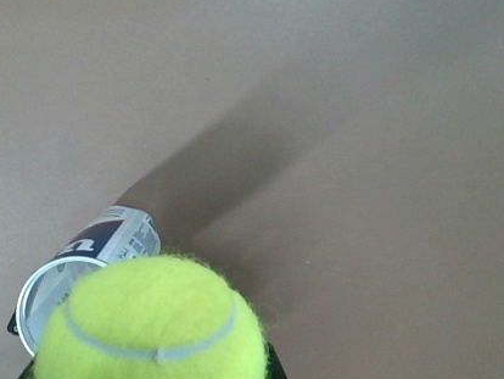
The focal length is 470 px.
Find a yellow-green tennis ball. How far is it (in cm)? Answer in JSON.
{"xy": [151, 360], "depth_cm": 11.0}
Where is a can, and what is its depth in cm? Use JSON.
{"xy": [124, 232], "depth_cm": 40.8}
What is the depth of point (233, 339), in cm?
12.0
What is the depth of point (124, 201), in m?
0.480
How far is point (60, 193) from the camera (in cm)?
48.3
